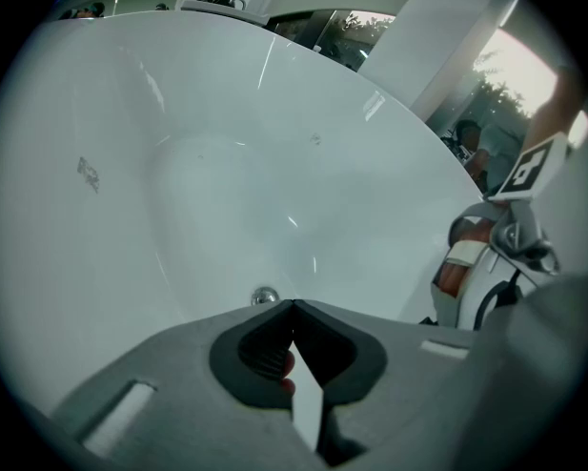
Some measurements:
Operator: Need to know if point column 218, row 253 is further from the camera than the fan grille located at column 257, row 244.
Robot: I'd need a view that shows the fan grille, and this one doesn't.
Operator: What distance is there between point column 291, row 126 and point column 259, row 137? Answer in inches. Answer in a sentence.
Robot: The real-world distance between point column 291, row 126 and point column 259, row 137 is approximately 4.9 inches.
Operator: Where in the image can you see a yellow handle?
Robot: This photo doesn't show any yellow handle.
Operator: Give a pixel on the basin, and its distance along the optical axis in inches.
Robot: column 236, row 201, 15.8 inches
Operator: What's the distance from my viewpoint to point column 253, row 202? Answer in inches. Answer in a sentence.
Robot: The z-distance from the camera to point column 253, row 202 is 16.3 inches.
